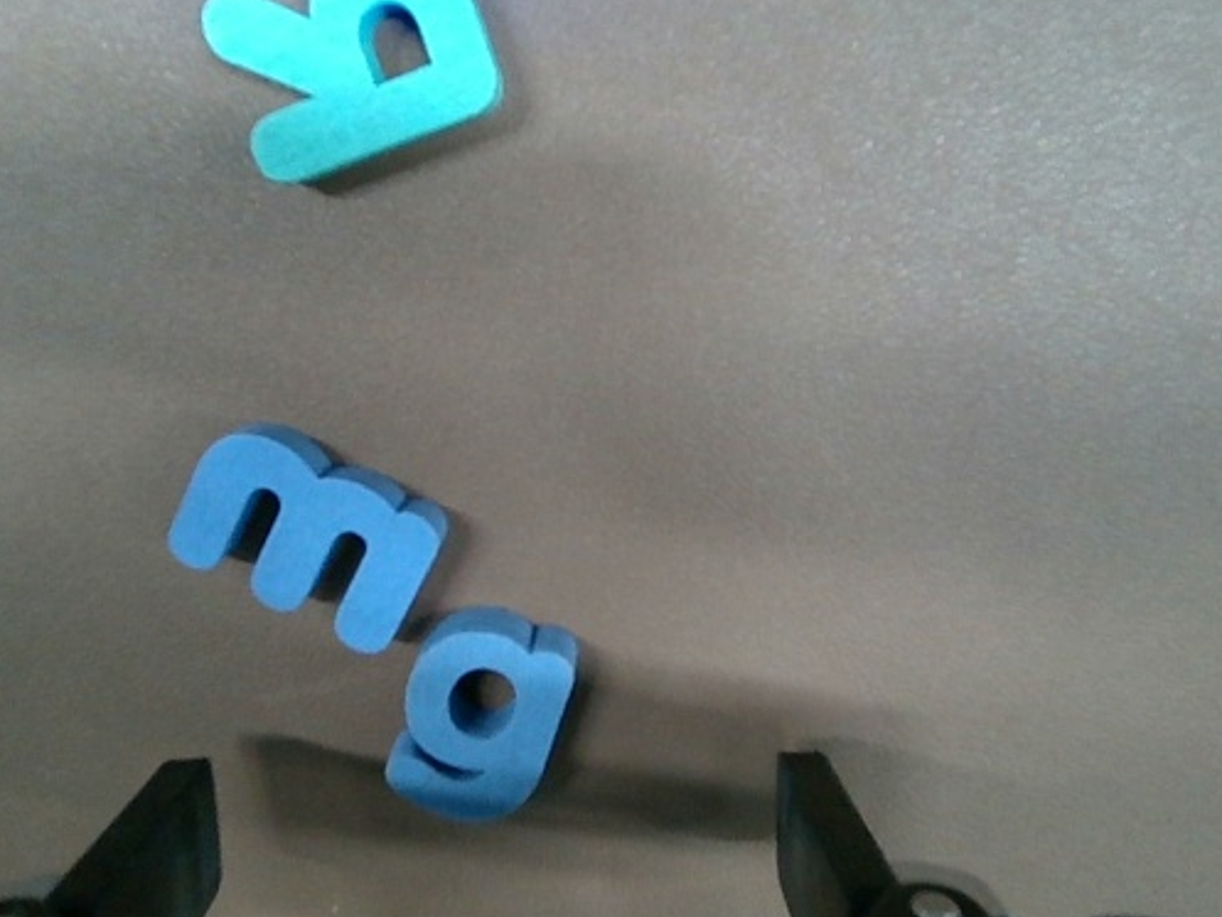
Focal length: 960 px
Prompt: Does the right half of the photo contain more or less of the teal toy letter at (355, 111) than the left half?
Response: less

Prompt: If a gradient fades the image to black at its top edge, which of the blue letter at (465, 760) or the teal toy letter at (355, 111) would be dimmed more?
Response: the teal toy letter

